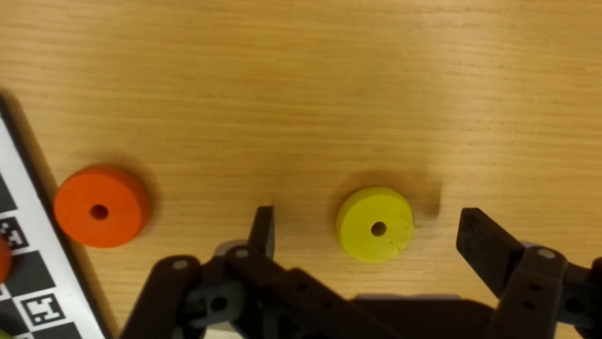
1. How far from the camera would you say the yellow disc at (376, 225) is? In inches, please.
6.5 in, roughly.
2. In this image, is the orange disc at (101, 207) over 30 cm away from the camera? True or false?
False
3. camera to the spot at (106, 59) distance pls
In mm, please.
138 mm, roughly.
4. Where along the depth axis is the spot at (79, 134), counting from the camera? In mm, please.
Close to 147 mm.
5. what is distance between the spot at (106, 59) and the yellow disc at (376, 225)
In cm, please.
Just about 13.7 cm.
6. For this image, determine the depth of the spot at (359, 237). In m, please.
The camera is 0.162 m from the spot at (359, 237).
